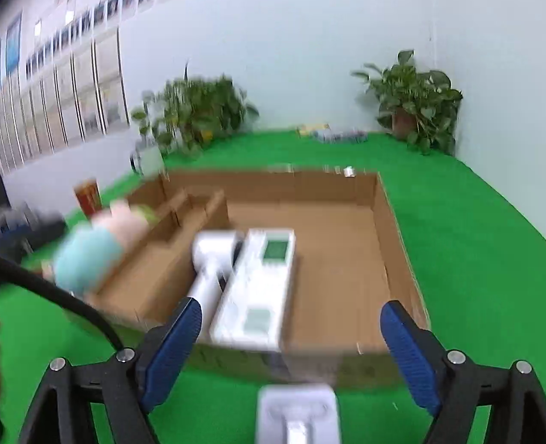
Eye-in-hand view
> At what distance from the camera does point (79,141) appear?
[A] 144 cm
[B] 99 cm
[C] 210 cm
[A]
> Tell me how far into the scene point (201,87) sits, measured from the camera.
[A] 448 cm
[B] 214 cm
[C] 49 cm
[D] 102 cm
[D]
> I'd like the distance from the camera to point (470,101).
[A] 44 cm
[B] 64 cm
[B]
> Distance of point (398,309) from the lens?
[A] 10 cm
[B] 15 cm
[A]
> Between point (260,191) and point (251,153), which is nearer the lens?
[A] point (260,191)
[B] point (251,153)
[A]
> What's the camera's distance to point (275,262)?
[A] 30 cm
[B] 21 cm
[A]
